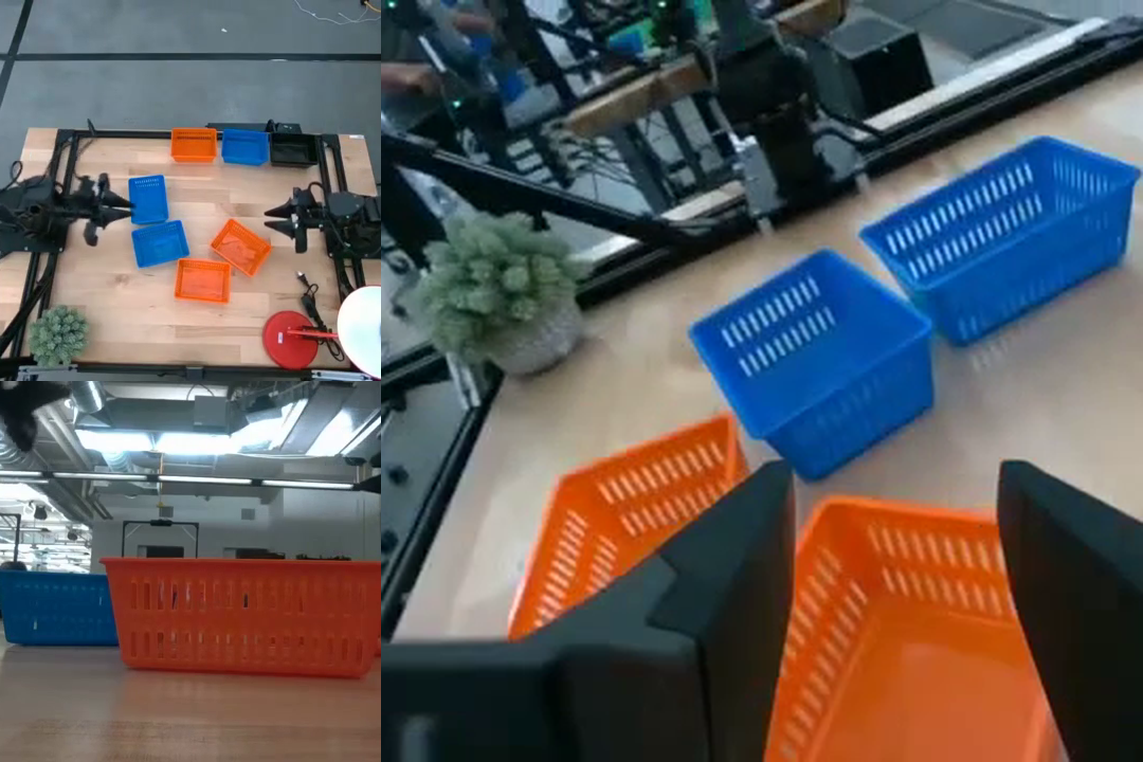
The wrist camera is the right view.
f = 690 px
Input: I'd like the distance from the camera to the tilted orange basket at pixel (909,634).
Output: It's 11 inches away.
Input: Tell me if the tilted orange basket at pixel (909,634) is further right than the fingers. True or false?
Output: true
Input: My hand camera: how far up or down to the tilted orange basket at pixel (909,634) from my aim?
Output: It's 5 inches down.
